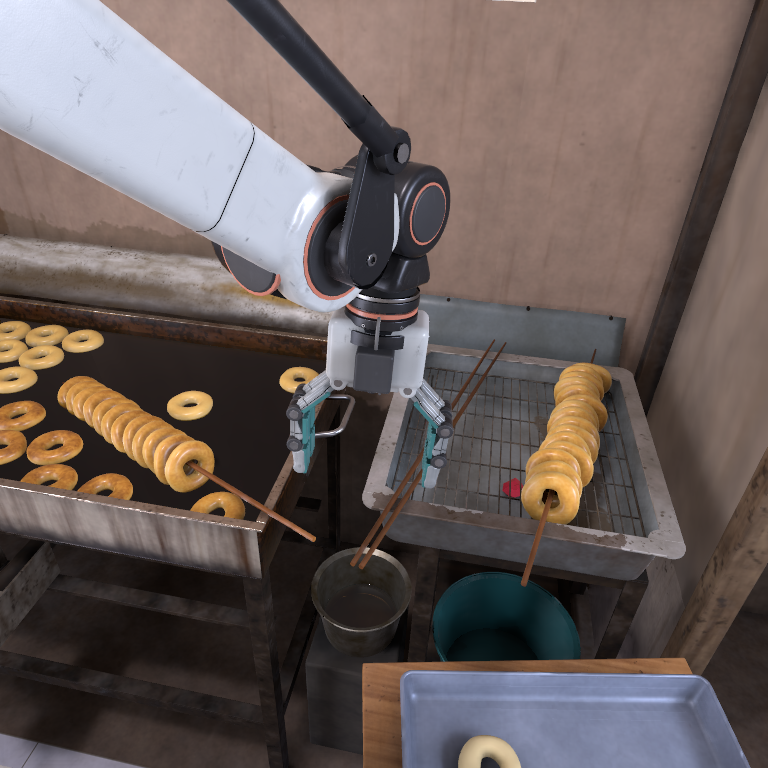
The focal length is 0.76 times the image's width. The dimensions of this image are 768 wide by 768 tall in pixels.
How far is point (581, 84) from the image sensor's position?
3.306ft

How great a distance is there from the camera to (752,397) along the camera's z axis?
2.693 ft

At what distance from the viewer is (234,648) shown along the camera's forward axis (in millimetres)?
1450

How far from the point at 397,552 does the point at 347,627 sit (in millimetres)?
685

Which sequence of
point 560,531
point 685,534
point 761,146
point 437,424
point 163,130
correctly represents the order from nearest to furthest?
point 163,130 < point 437,424 < point 560,531 < point 761,146 < point 685,534

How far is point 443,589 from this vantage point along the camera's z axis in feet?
4.265

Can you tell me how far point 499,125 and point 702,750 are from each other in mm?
1000

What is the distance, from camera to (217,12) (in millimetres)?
1051

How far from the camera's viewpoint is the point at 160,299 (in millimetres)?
1272

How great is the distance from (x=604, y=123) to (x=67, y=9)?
1.003 m

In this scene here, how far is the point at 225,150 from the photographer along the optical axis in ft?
0.982

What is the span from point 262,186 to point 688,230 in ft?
3.191

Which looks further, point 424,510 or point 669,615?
point 669,615

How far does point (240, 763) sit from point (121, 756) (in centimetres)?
24.9

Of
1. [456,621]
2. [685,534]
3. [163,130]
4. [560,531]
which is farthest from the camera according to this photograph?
[456,621]

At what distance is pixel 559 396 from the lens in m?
1.029

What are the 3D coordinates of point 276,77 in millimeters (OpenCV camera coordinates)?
(-197, -563, 1091)

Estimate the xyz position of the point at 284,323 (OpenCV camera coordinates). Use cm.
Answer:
(-20.5, -12.5, 122.7)

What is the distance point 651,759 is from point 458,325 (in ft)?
2.663

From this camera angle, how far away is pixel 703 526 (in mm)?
923

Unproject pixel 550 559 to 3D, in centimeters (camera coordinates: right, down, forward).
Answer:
(23.6, 24.9, 84.2)

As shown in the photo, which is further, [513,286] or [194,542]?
[513,286]
